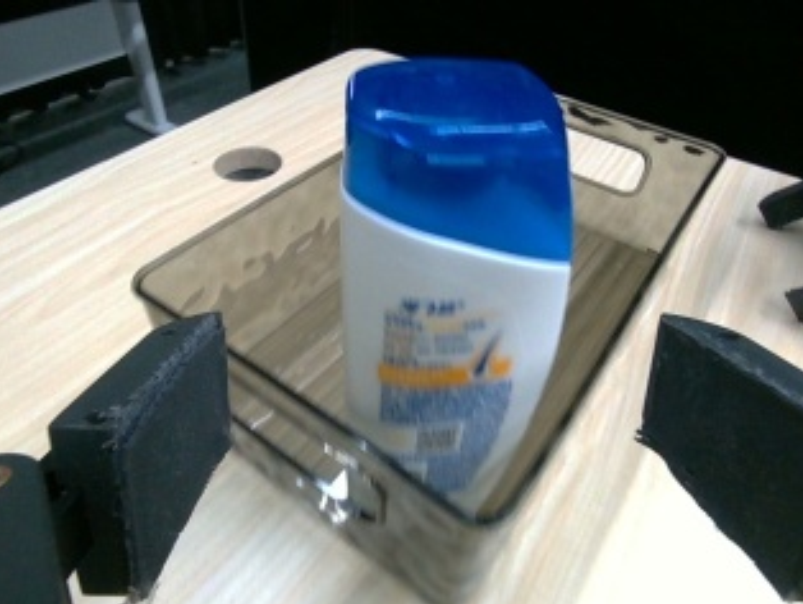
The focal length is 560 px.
Not the length, the width: how wide is the blue cap at pixel (459, 152)? Answer: 4.2 cm
Depth reading at the blue cap at pixel (459, 152)? Answer: 9.9 cm
